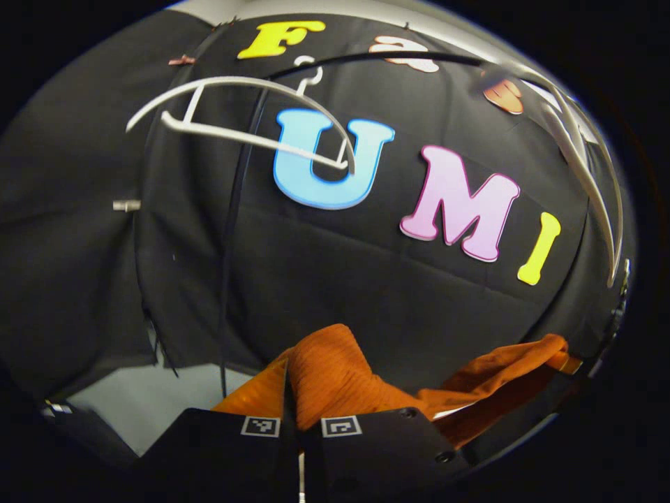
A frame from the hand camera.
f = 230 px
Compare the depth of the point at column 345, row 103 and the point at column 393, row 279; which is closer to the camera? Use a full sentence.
The point at column 345, row 103 and the point at column 393, row 279 differ in depth, and the closer of them is the point at column 345, row 103.
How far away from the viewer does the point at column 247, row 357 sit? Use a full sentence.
Along the camera's viewing axis, the point at column 247, row 357 is 97.7cm out.
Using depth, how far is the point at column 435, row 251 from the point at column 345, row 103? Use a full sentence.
As the crow flies, the point at column 435, row 251 to the point at column 345, row 103 is 53.9cm.
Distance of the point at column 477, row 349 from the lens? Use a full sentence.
Looking through the camera, the point at column 477, row 349 is about 66.5cm away.
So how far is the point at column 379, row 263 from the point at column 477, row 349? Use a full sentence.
In the real scene, the point at column 379, row 263 and the point at column 477, row 349 are separated by 59.2cm, point to point.
